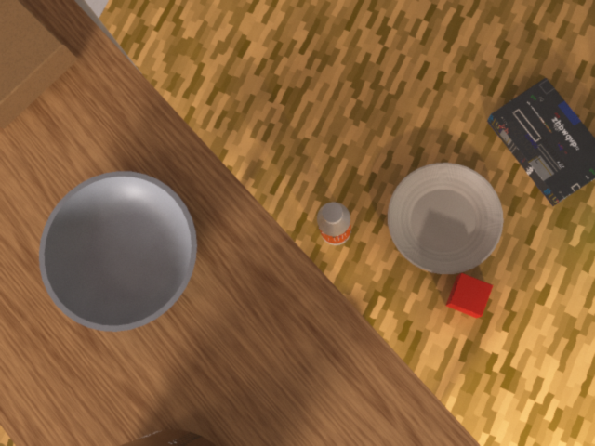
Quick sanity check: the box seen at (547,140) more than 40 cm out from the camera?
Yep
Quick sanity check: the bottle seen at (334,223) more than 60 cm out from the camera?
Yep
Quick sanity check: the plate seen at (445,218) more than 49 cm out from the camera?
Yep
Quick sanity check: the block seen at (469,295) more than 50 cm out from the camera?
Yep
